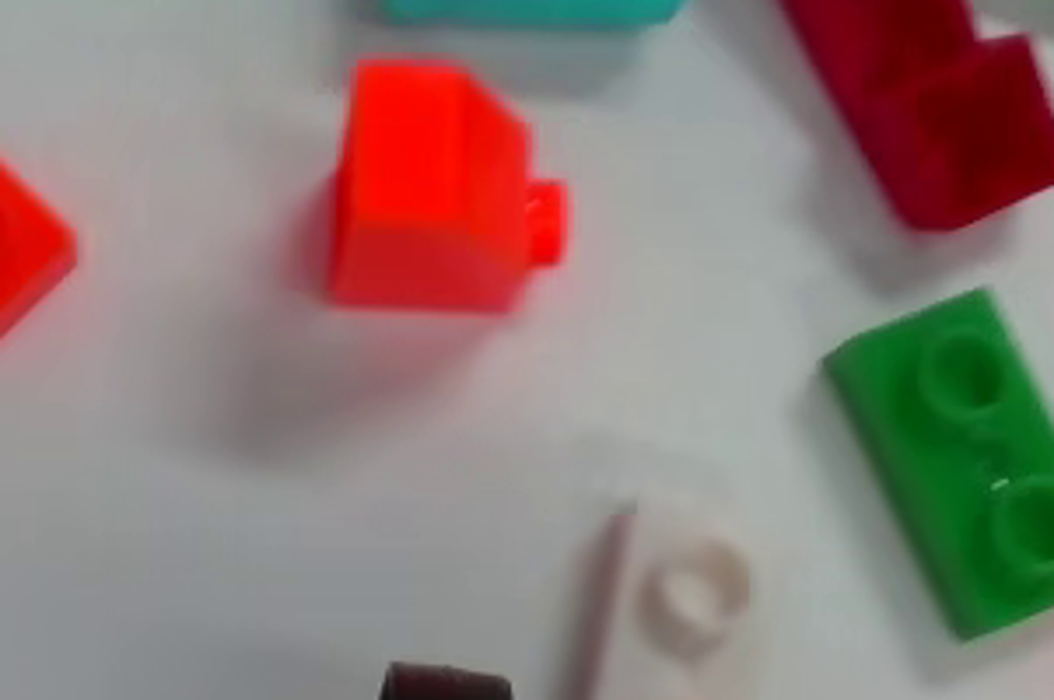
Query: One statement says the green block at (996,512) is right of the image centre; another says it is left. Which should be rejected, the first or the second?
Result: the second
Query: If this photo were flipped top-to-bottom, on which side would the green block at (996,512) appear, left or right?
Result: right
